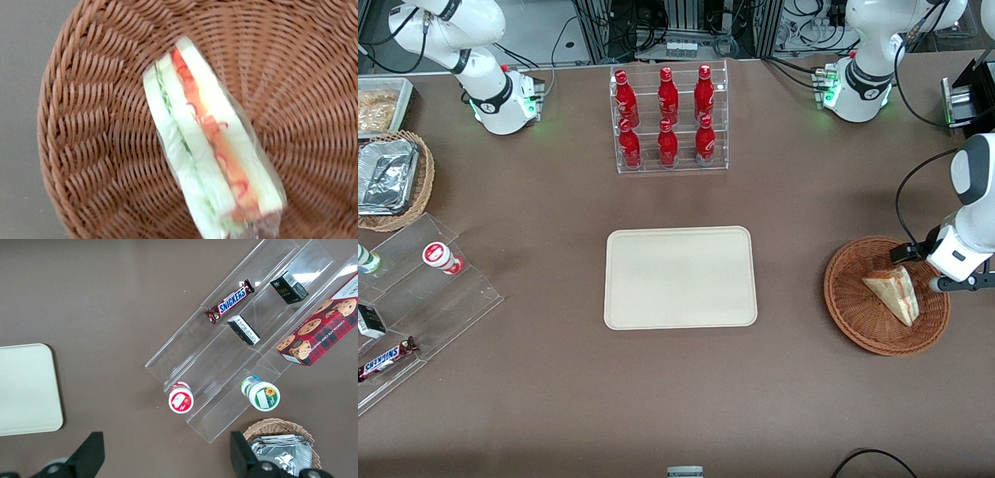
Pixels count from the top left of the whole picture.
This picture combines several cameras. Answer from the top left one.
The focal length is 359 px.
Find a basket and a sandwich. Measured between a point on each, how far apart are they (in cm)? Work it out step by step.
Basket: pixel (351, 128), depth ≈ 29.0 cm
Sandwich: pixel (212, 162), depth ≈ 20.2 cm
Offset across the image ≈ 11.1 cm
Depth offset = 29.0 - 20.2 = 8.8 cm
Distance = √(offset across the image² + depth offset²) = √(11.1² + 8.8²) = 14.2 cm
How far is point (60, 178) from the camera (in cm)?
26.1
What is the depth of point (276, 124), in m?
0.290
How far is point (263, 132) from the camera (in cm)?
29.2
